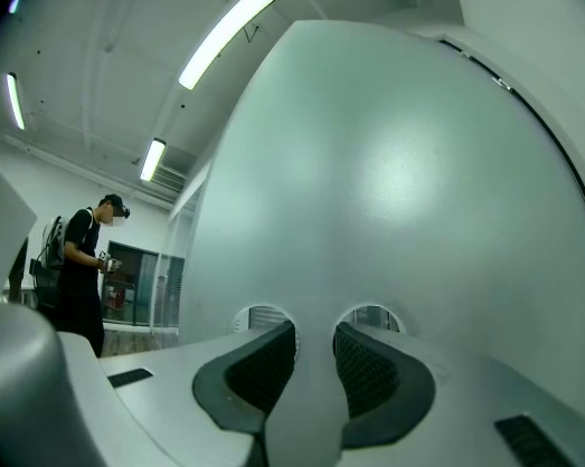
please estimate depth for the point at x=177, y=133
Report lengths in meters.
The depth of the point at x=177, y=133 is 2.63 m.

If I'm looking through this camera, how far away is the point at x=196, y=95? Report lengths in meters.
The distance from the camera to the point at x=196, y=95 is 2.00 m.

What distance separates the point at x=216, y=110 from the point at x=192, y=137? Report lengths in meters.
The estimated distance from the point at x=192, y=137 to the point at x=216, y=110 is 0.84 m.

